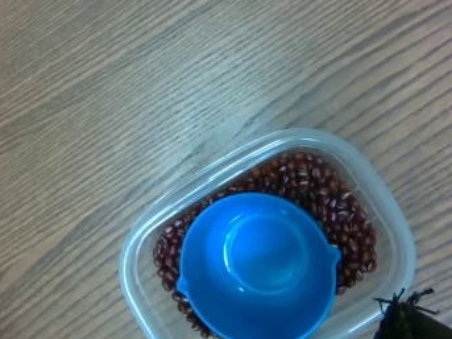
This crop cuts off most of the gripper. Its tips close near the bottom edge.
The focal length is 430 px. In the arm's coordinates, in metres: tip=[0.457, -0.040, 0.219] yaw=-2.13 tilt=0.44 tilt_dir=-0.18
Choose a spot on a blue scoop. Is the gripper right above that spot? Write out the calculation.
Blue scoop: pixel (258, 253)
Spot straight below the gripper: (222, 219)
Gap right in the picture: about 0.023 m
Gap up in the picture: about -0.025 m
Picture right, in the arm's axes = (cos(yaw), sin(yaw)) = (cos(-2.13), sin(-2.13)) = (-0.531, -0.848)
Picture up, in the arm's axes = (-sin(yaw), cos(yaw)) = (0.848, -0.531)
Move = gap right * picture right + gap up * picture up = 0.023 * (-0.531, -0.848) + (-0.025) * (0.848, -0.531) = (-0.033, -0.006) m
Goal = tip + move = (0.457, -0.040) + (-0.033, -0.006) = (0.424, -0.046) m
Distance to move = sqrt((-0.033)^2 + (-0.006)^2) = 0.034 m
Lined up (within 0.02 m)? 0.034 >= 0.02, so no
